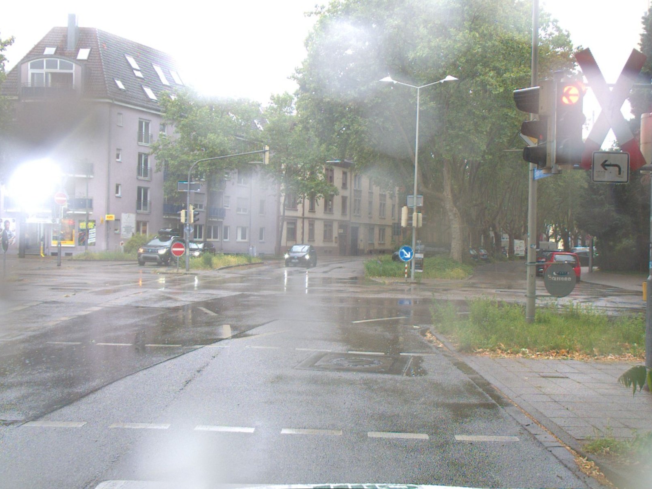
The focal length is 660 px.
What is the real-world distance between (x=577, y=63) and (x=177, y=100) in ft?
171

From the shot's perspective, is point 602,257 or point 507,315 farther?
point 602,257

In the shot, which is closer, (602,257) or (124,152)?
(602,257)

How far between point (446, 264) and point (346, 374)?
2840cm

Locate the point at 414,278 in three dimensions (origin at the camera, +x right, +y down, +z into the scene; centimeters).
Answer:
(401, 146, 2977)

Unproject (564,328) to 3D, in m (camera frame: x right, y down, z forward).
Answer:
(3.78, 1.26, 10.41)

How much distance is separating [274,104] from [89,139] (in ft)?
64.3

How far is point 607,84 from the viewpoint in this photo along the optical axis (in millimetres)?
6970

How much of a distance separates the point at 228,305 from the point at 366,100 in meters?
12.2

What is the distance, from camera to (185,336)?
97.1ft

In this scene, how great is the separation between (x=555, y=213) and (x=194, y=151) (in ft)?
175

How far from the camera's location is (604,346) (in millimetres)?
9363

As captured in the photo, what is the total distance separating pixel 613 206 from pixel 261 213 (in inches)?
1524

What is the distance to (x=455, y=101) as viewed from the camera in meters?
33.5

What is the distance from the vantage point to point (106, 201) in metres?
52.8

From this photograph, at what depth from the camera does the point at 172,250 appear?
97.0 feet

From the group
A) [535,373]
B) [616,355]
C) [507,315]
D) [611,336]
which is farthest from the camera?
[507,315]

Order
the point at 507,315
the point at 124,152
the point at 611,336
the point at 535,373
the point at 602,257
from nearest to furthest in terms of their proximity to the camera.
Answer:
the point at 535,373 → the point at 611,336 → the point at 507,315 → the point at 602,257 → the point at 124,152

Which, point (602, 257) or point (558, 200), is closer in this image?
point (558, 200)

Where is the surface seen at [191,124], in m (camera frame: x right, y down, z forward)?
(-10.72, -9.10, 52.38)

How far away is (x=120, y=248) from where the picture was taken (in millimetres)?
54015

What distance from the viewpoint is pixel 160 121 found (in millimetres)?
57511

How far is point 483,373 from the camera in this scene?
7729 mm
